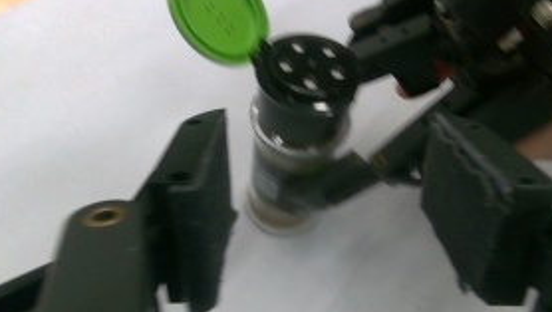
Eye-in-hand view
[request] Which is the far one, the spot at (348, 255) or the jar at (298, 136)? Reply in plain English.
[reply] Probably the spot at (348, 255).
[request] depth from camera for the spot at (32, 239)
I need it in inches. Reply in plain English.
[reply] About 8.7 in from the camera.
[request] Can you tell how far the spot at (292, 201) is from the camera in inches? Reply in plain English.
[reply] It's about 7.9 in away.
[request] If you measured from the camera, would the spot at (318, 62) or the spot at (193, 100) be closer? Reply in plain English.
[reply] the spot at (318, 62)
